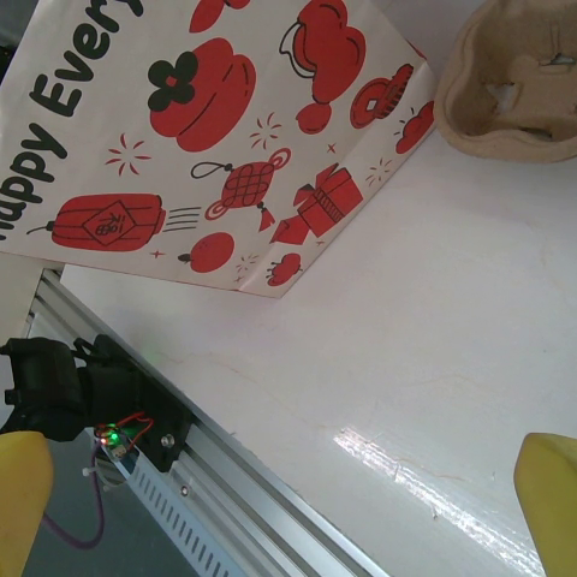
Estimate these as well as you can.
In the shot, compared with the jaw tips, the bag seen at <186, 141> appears higher.
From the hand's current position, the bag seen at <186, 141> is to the left.
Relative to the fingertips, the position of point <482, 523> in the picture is lower.
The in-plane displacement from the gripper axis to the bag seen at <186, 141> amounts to 2.0 inches to the left and 1.2 inches up.
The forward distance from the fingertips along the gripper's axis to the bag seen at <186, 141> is 7.3 inches.
